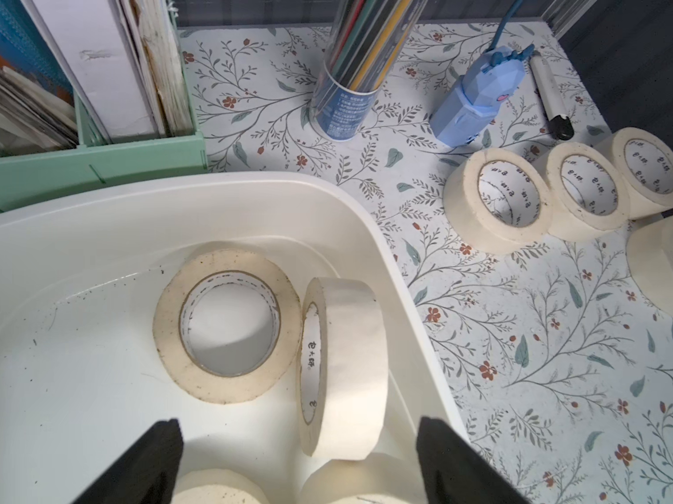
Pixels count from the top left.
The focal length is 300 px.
### For a two-finger grasp, how wide is the tape roll located at x=492, y=193, in cm? Tell me briefly.
The breadth of the tape roll located at x=492, y=193 is about 11.9 cm.

### From where this photo was taken, how far away is the tape roll located at x=492, y=193, in cm? Tell me briefly.
The depth of the tape roll located at x=492, y=193 is 38.1 cm.

